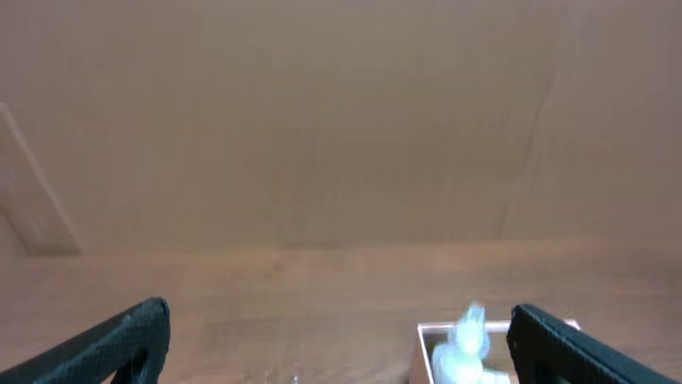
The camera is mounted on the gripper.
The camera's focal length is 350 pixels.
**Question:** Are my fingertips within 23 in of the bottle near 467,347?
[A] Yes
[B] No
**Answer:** A

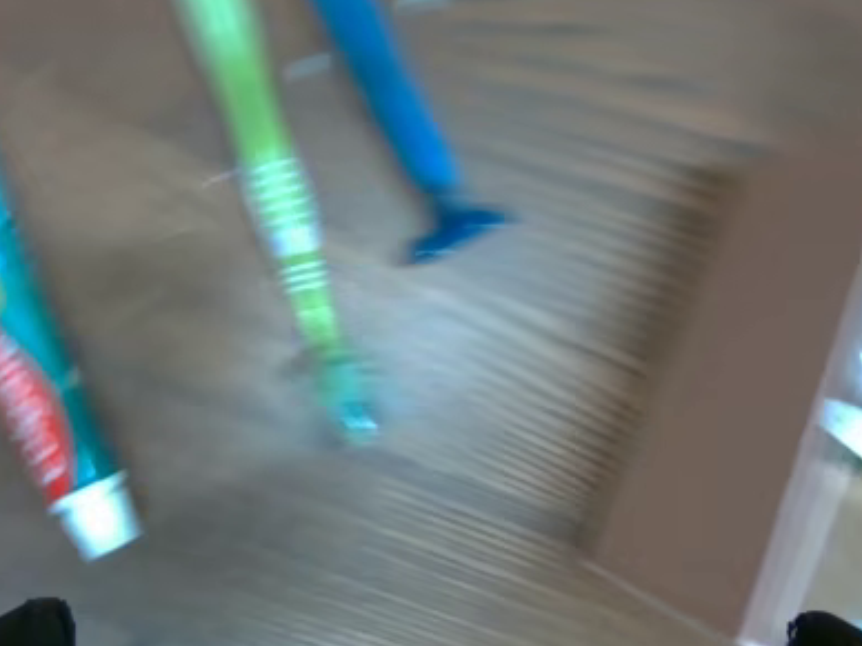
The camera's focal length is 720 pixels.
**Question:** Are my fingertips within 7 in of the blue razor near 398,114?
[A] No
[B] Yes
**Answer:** A

